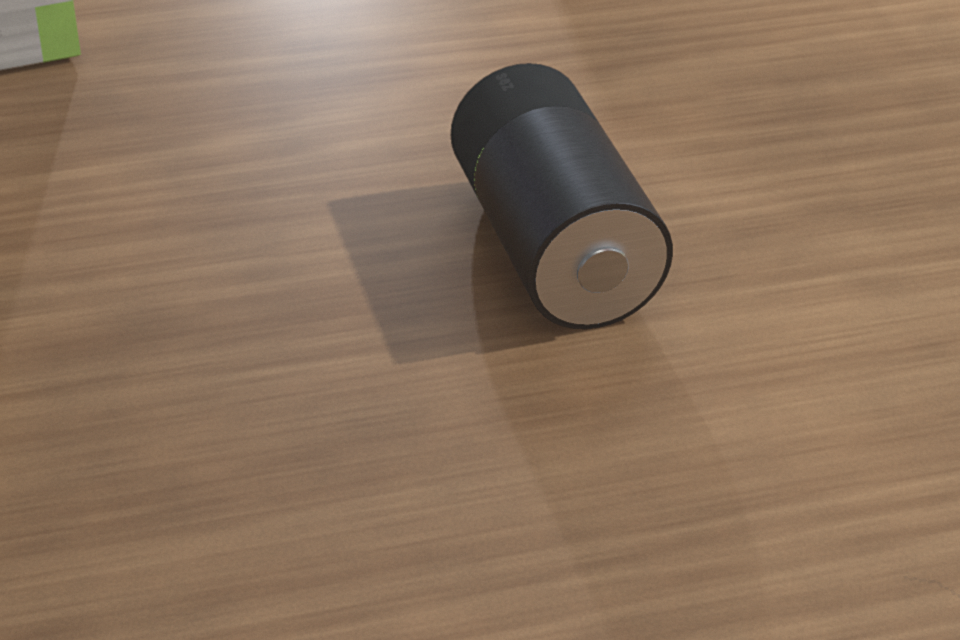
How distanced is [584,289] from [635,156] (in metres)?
0.073

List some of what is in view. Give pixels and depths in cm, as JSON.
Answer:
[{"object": "battery", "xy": [560, 197], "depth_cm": 41.7}]

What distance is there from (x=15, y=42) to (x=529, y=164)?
0.529 ft

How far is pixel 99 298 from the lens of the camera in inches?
17.36

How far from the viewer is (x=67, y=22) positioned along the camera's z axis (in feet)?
1.691

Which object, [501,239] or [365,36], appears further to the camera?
[365,36]

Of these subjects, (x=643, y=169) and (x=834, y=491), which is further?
(x=643, y=169)

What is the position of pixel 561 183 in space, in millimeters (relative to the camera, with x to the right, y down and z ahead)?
(17, -29, 420)

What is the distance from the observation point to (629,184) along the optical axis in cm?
42.3

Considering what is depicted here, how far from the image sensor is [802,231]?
1.514 ft

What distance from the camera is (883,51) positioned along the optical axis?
1.732 feet

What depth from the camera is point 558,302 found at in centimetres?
42.4

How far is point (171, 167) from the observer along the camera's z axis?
483mm

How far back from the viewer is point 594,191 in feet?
1.364

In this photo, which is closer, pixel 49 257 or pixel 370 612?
pixel 370 612

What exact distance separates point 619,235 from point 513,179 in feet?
0.093

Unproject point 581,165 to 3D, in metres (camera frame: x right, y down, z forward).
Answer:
(0.022, -0.033, 0.424)

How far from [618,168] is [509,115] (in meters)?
0.031
